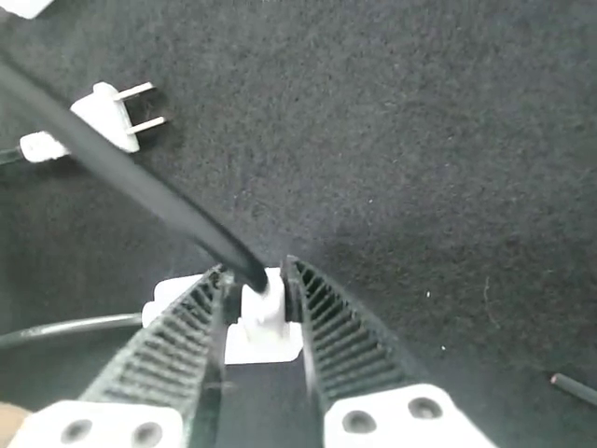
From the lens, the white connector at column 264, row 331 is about 12 cm away.
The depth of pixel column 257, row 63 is 15 cm.
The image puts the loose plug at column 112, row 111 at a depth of 15 cm.
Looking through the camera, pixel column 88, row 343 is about 17 cm away.
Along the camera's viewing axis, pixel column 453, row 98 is 14 cm out.
